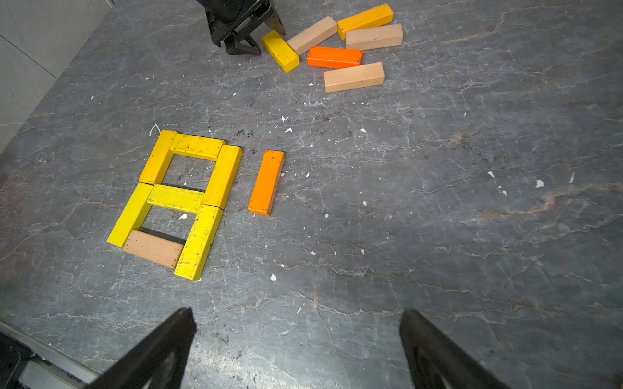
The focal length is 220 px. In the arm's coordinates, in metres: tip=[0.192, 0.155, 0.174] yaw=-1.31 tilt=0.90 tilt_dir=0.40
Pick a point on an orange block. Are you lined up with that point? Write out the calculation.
Orange block: at (323, 57)
Where the gripper would land if lowered straight down: (326, 307)
Offset right in the image: about 0.010 m
Offset up in the image: about 0.353 m
Image right, in the arm's axes = (cos(yaw), sin(yaw)) = (cos(-1.31), sin(-1.31)) = (0.258, -0.966)
Image up, in the arm's axes = (-sin(yaw), cos(yaw)) = (0.966, 0.258)
Move = offset right * image right + offset up * image up = 0.010 * (0.258, -0.966) + 0.353 * (0.966, 0.258) = (0.344, 0.081) m
Goal = tip + move = (0.192, 0.155) + (0.344, 0.081) = (0.536, 0.236) m
Length of the move = sqrt(0.344^2 + 0.081^2) = 0.353 m
Lined up (within 0.02 m)? 0.353 >= 0.02, so no
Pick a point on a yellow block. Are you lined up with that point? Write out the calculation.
Yellow block: at (195, 252)
Where the gripper would land if lowered straight down: (326, 307)
Offset right in the image: about -0.163 m
Offset up in the image: about 0.058 m
Image right, in the arm's axes = (cos(yaw), sin(yaw)) = (cos(-1.31), sin(-1.31)) = (0.258, -0.966)
Image up, in the arm's axes = (-sin(yaw), cos(yaw)) = (0.966, 0.258)
Move = offset right * image right + offset up * image up = -0.163 * (0.258, -0.966) + 0.058 * (0.966, 0.258) = (0.014, 0.172) m
Goal = tip + move = (0.192, 0.155) + (0.014, 0.172) = (0.206, 0.327) m
Length of the move = sqrt(0.014^2 + 0.172^2) = 0.173 m
Lined up (within 0.02 m)? 0.173 >= 0.02, so no
